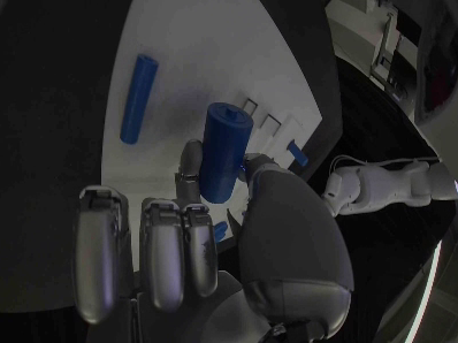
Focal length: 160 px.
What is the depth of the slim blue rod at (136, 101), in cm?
9.0
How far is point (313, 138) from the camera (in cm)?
35.7
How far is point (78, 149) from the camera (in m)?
0.095
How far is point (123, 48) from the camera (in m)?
0.073
